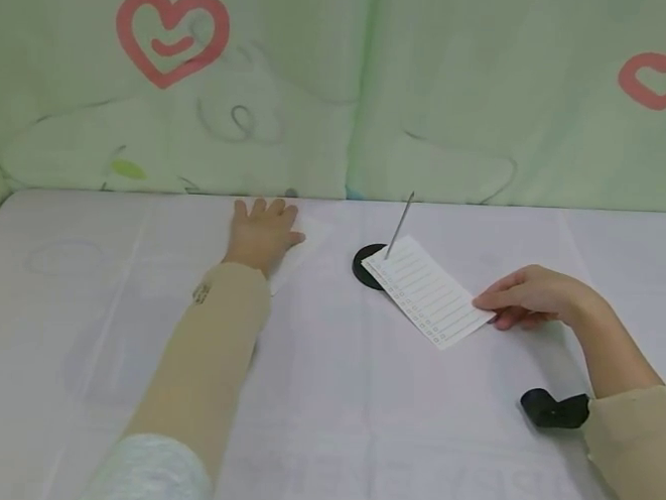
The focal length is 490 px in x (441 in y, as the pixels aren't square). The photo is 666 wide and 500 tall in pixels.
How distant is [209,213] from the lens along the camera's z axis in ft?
2.075

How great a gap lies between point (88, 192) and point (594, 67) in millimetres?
626

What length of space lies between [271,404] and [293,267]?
6.92 inches

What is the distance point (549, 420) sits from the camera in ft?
1.478

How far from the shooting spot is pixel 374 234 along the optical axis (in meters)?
0.618

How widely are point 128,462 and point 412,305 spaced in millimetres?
354

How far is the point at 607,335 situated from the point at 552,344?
0.345 feet

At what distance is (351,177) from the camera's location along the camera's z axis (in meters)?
0.634

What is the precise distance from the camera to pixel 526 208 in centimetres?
67.4

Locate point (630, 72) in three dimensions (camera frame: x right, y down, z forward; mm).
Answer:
(307, -206, 536)

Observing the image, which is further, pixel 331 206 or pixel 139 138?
pixel 331 206

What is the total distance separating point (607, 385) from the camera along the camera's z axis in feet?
1.414

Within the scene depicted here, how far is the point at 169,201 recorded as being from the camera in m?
0.642

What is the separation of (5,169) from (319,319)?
456 millimetres

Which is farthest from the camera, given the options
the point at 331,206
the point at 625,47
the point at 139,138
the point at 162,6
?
the point at 331,206

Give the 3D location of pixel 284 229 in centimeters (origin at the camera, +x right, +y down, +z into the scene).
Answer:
(-5.8, -2.7, 57.8)

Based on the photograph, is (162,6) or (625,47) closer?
(162,6)

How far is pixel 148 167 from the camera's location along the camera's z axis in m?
0.607

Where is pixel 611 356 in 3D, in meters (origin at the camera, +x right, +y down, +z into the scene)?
(0.224, 0.096, 0.428)

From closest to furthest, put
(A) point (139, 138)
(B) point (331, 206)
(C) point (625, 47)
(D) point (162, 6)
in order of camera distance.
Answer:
1. (D) point (162, 6)
2. (C) point (625, 47)
3. (A) point (139, 138)
4. (B) point (331, 206)

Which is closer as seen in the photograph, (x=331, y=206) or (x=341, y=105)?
(x=341, y=105)

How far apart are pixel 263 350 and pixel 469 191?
0.357 meters

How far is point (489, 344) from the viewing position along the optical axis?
0.526 metres
